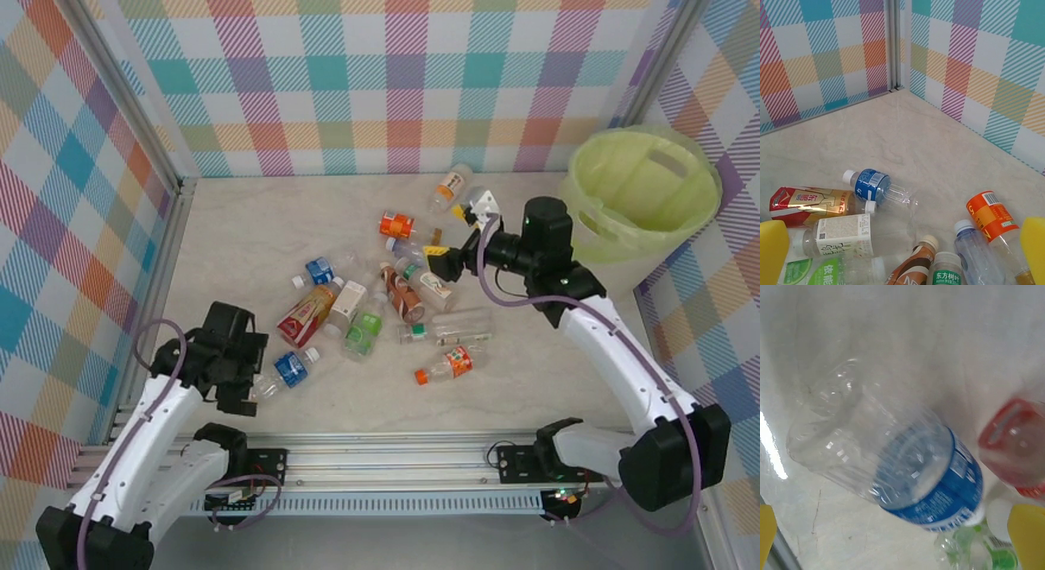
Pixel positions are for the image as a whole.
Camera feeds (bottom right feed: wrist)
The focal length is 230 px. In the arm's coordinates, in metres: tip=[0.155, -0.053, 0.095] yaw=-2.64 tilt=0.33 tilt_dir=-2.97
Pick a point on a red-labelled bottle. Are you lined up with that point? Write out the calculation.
Red-labelled bottle: at (1035, 457)
Where the gripper would land: (852, 419)
Error right in the image: about 0.111 m
Error up in the image: about -0.020 m
Image right, in the arm's axes = (cos(yaw), sin(yaw)) = (cos(-2.64), sin(-2.64)) = (-0.877, -0.481)
Image up, in the arm's axes = (-sin(yaw), cos(yaw)) = (0.481, -0.877)
Move = error right * image right + error up * image up = 0.111 * (-0.877, -0.481) + (-0.020) * (0.481, -0.877) = (-0.107, -0.036) m
Goal = tip + move = (0.155, -0.053) + (-0.107, -0.036) = (0.048, -0.089) m
Length of the move = sqrt((-0.107)^2 + (-0.036)^2) = 0.113 m
Lined up (within 0.02 m)? 0.113 >= 0.02, so no
